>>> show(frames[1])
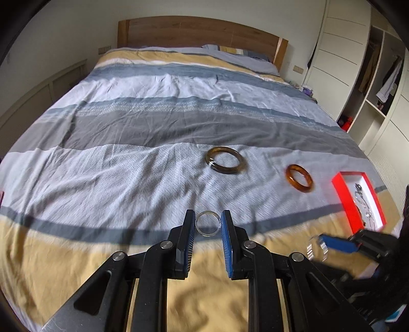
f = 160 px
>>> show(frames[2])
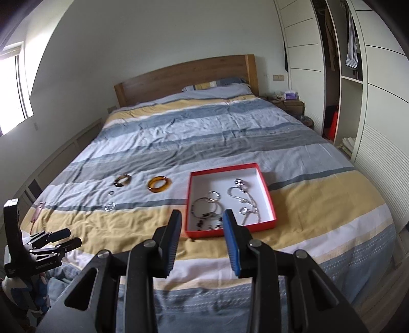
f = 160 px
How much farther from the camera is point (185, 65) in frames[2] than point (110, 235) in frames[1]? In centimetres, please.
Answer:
140.1 centimetres
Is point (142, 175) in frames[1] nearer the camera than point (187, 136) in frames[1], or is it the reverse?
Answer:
point (142, 175) in frames[1]
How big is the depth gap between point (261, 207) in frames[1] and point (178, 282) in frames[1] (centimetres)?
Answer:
9.1 centimetres
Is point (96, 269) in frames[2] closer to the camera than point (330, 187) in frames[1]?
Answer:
yes
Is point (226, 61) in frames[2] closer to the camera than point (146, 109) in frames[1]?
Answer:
no
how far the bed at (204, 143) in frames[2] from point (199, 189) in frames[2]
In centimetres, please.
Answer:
30.6 centimetres
